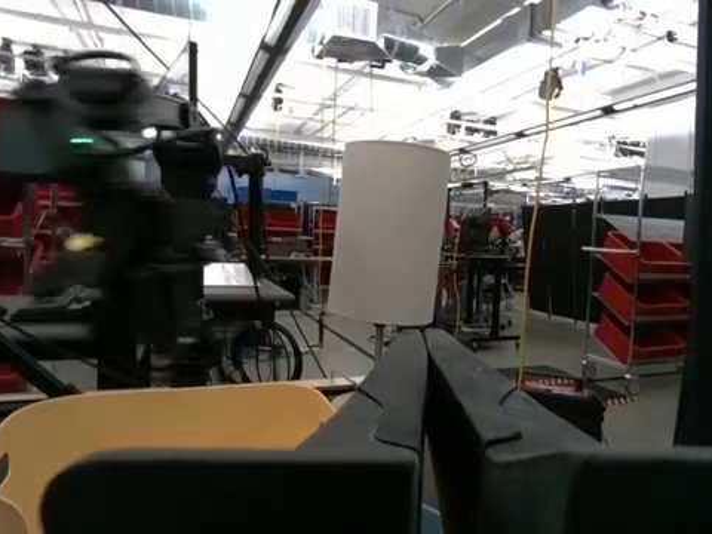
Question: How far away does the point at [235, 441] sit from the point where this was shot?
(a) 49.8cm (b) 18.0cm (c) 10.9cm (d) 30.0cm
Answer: (a)

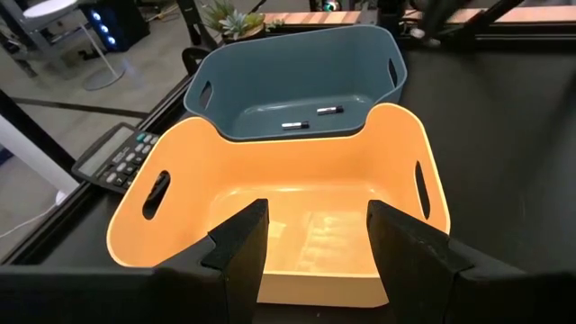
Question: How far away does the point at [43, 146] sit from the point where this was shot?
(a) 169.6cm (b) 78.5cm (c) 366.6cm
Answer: (a)

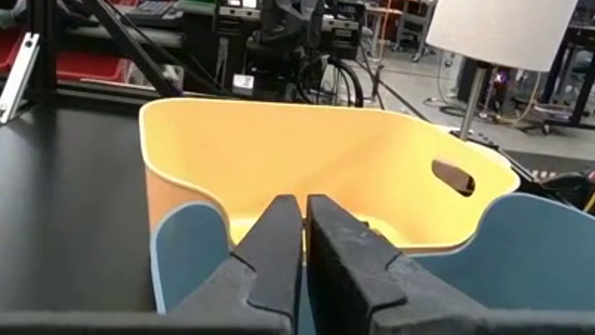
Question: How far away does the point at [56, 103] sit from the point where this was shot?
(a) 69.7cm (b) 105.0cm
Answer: (a)

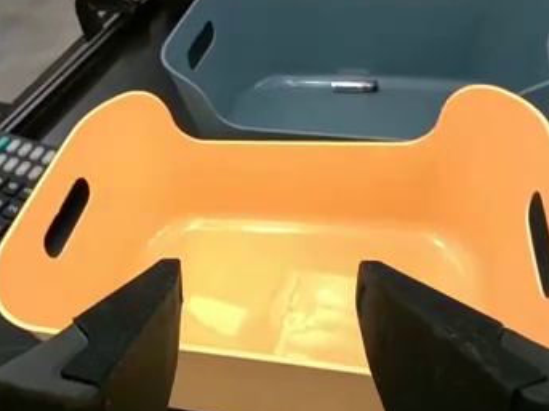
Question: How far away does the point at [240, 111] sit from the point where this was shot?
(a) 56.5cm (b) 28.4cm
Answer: (a)

